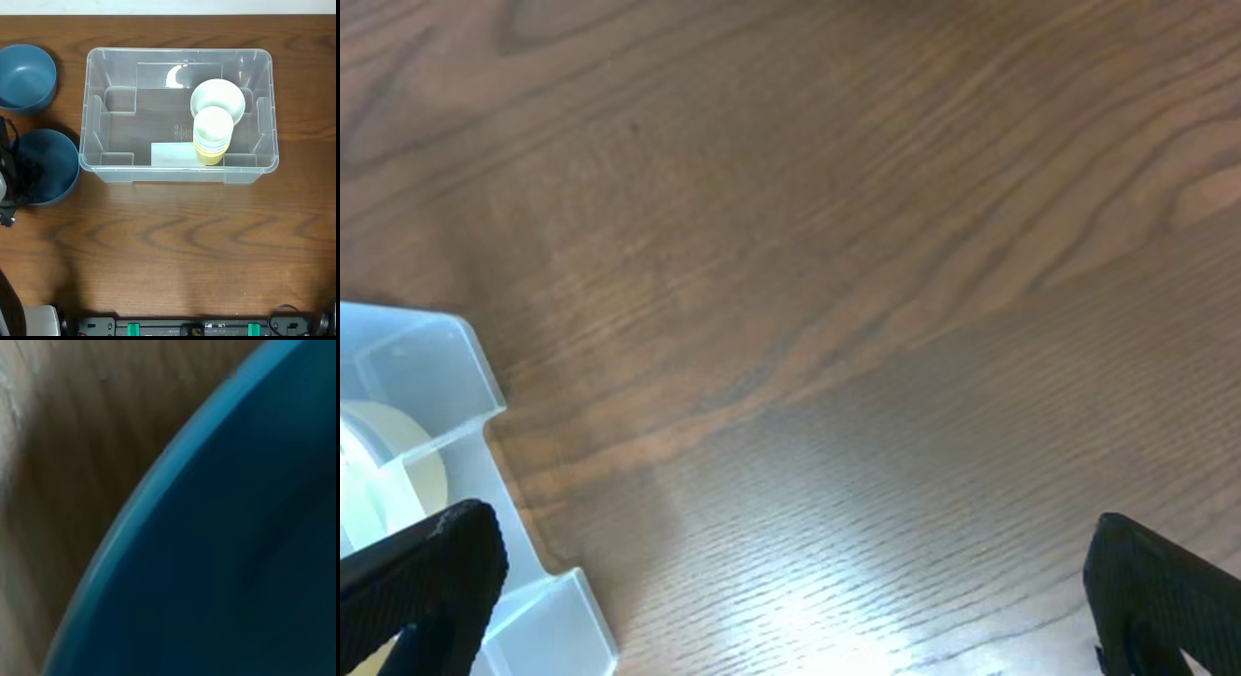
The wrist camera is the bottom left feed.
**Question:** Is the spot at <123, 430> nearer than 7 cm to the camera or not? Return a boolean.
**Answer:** false

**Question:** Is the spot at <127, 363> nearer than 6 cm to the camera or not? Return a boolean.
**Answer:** false

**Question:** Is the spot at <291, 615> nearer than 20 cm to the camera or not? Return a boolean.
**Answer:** true

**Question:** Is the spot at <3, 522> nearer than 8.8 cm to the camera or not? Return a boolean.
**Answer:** false

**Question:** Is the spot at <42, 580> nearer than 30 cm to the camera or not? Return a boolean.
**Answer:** true

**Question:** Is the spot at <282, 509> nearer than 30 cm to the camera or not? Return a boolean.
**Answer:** true

